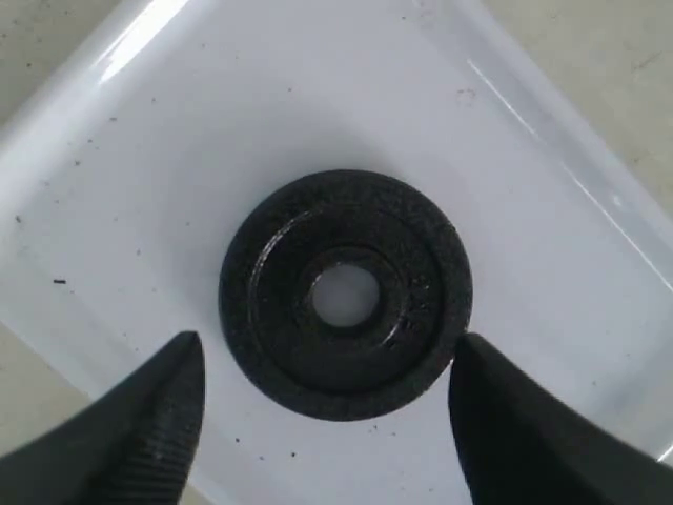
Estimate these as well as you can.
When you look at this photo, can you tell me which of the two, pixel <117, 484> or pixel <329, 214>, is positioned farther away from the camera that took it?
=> Pixel <329, 214>.
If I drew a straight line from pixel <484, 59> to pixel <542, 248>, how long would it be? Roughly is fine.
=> 0.07 m.
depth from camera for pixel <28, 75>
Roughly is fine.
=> 0.18 m.
